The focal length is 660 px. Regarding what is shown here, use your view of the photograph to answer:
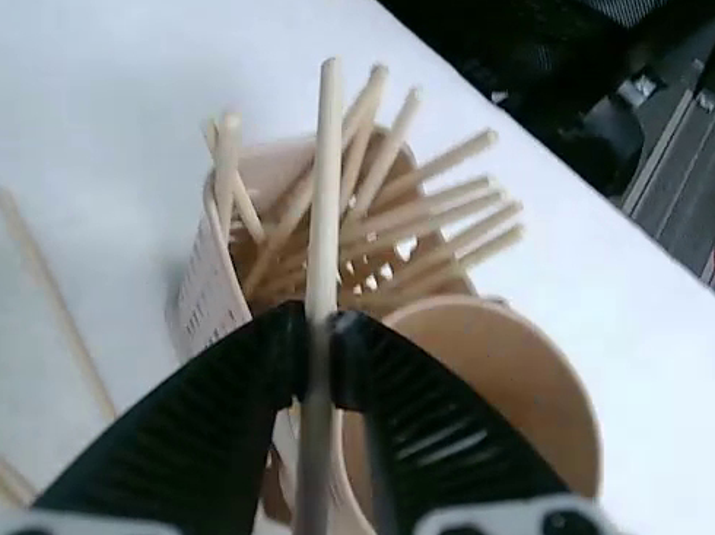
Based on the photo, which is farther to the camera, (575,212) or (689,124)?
(689,124)

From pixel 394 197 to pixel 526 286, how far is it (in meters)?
0.191

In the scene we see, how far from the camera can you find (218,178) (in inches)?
8.54

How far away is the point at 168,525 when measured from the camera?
0.081m

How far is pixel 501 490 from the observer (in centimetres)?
8.9

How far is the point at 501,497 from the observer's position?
0.087 meters

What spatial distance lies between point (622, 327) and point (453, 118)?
0.175m

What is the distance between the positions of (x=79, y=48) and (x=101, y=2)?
0.037m

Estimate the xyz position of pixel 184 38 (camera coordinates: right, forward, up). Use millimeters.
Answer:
(-107, 401, 142)

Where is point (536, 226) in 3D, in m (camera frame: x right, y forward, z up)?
(0.118, 0.440, 0.027)

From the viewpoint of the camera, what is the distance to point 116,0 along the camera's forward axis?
1.291 ft

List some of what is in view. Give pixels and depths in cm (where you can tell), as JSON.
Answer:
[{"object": "basket", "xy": [206, 287]}, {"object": "paper cup", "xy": [499, 378], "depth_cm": 22.3}]

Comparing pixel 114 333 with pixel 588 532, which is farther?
pixel 114 333

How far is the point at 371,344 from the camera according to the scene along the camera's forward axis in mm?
125

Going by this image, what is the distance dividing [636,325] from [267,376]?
383 millimetres

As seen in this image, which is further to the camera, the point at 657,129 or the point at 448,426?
the point at 657,129

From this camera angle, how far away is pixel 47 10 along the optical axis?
0.377 m

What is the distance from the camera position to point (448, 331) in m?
0.214
